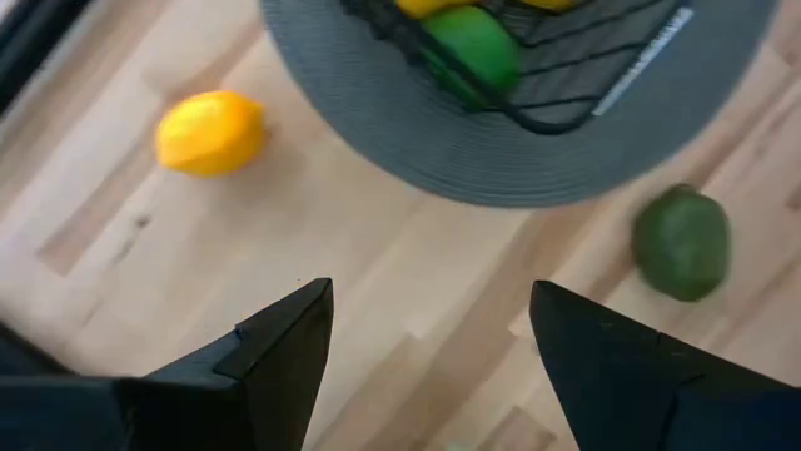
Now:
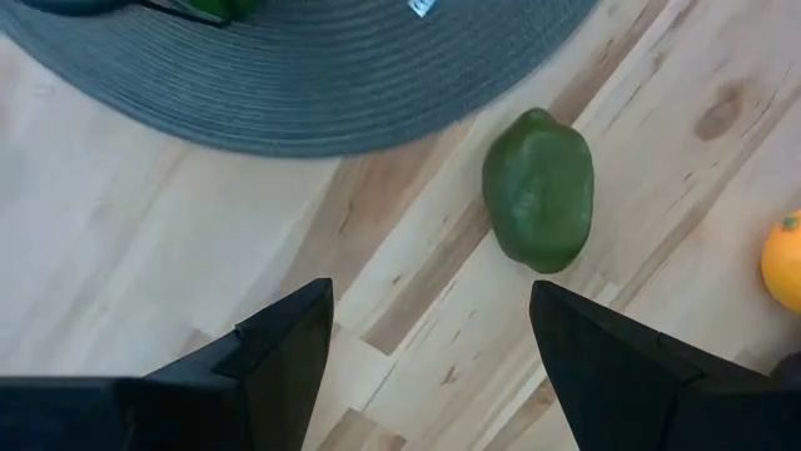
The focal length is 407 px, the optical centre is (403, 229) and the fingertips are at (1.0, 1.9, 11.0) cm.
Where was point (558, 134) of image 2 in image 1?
[704, 202]
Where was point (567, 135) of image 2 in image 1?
[710, 203]
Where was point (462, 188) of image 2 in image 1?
[614, 237]
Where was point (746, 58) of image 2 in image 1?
out of view
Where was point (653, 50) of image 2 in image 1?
[755, 145]
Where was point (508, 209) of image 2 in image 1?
[667, 252]
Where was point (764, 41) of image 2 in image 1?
out of view
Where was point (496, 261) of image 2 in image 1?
[635, 292]
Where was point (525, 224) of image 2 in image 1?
[680, 263]
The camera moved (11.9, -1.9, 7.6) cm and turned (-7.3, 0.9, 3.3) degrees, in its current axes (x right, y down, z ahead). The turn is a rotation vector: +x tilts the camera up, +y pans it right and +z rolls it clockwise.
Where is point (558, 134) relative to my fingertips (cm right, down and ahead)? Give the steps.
Same point in image 1: (704, 202)
Lens distortion: small
Without the rotation = (704, 202) rotated by (7.3, -0.9, -3.3) degrees = (696, 132)
Parallax in x = 696 - 558 = 138 px
Pixels from centre = 696 - 403 = 293 px
Depth = (focal length * move right - pixels from centre * move ahead) / parallax = (407 * 11.9 - 293 * 7.6) / 138 = (4843.3 - 2226.8) / 138 = 2616.5 / 138 = 19.0 cm
Right of the camera = (x - centre x) * depth / focal length = (558 - 403) * 19.0 / 407 = 7.2 cm
Down from the camera = (y - centre y) * depth / focal length = (134 - 229) * 19.0 / 407 = -4.4 cm
Offset = (right, down, depth) - fingertips = (7.2, -4.4, 19.0) - (1.0, 1.9, 11.0) = (6.2, -6.3, 8.0) cm
Would closing now pinch that exact spot? no
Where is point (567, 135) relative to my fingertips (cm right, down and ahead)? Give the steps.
Same point in image 1: (710, 203)
Lens distortion: small
Without the rotation = (710, 203) rotated by (7.3, -0.9, -3.3) degrees = (702, 133)
Parallax in x = 702 - 567 = 135 px
Pixels from centre = 702 - 403 = 299 px
Depth = (focal length * move right - pixels from centre * move ahead) / parallax = (407 * 11.9 - 299 * 7.6) / 135 = (4843.3 - 2272.4) / 135 = 2570.9 / 135 = 19.0 cm
Right of the camera = (x - centre x) * depth / focal length = (567 - 403) * 19.0 / 407 = 7.7 cm
Down from the camera = (y - centre y) * depth / focal length = (135 - 229) * 19.0 / 407 = -4.4 cm
Offset = (right, down, depth) - fingertips = (7.7, -4.4, 19.0) - (1.0, 1.9, 11.0) = (6.7, -6.3, 8.0) cm
Would closing now pinch that exact spot? no
